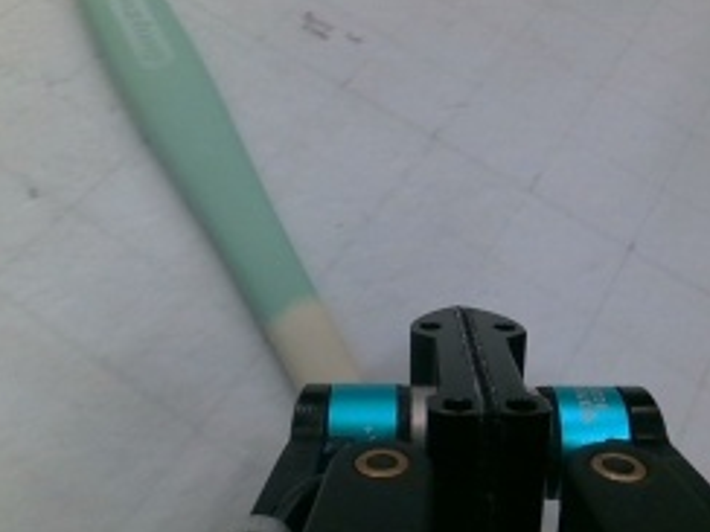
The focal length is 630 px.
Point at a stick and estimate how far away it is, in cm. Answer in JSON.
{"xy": [208, 146], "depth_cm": 12.8}
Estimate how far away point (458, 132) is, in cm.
14.0
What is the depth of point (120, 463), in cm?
10.1
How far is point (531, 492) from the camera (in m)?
0.08
